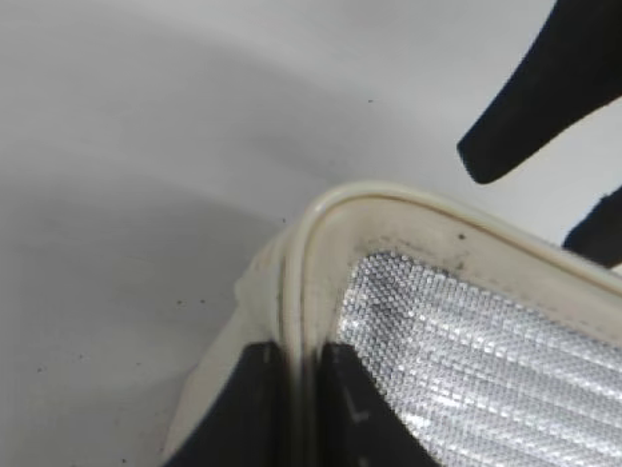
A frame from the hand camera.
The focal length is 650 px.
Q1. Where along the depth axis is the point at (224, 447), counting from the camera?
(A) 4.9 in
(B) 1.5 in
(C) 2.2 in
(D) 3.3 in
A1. D

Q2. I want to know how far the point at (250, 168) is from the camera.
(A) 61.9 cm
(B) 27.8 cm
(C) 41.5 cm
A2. B

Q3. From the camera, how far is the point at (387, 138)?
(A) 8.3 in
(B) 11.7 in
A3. B

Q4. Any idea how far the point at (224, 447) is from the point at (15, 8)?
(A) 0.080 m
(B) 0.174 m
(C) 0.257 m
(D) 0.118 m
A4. C

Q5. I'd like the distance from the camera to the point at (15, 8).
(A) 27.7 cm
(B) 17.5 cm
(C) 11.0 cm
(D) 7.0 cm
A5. A

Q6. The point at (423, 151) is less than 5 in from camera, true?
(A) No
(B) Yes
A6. A

